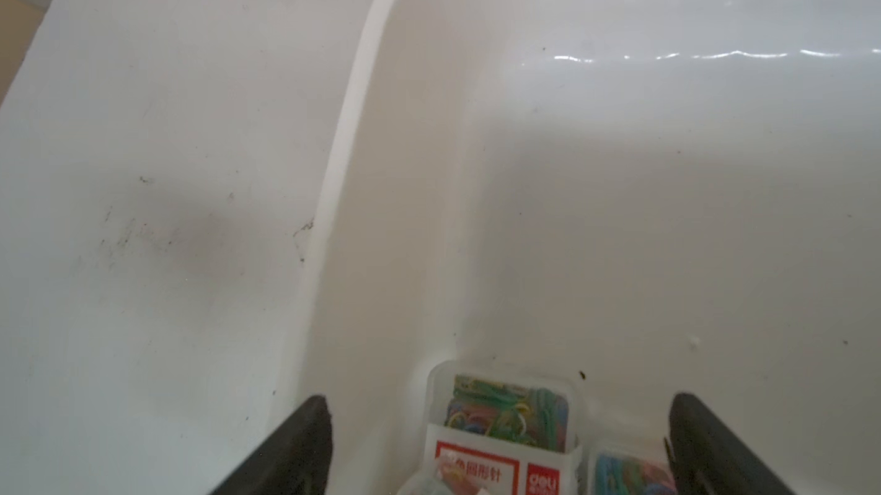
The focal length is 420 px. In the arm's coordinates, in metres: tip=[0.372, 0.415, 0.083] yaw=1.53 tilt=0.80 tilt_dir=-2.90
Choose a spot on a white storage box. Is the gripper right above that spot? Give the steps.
White storage box: at (706, 148)
Going straight down, the gripper lands at: (535, 392)
Offset right in the image ≈ 0.066 m
Offset up in the image ≈ 0.082 m
Image right, in the arm's axes = (cos(yaw), sin(yaw)) = (cos(1.53), sin(1.53)) = (0.041, 0.999)
Image up, in the arm's axes = (-sin(yaw), cos(yaw)) = (-0.999, 0.041)
Move = offset right × image right + offset up × image up = 0.066 × (0.041, 0.999) + 0.082 × (-0.999, 0.041) = (-0.079, 0.069) m
Target = tip + move = (0.372, 0.415) + (-0.079, 0.069) = (0.293, 0.484) m
Distance to move = √((-0.079)² + 0.069²) = 0.105 m
Lined up (within 0.02 m)? 0.105 ≥ 0.02, so no
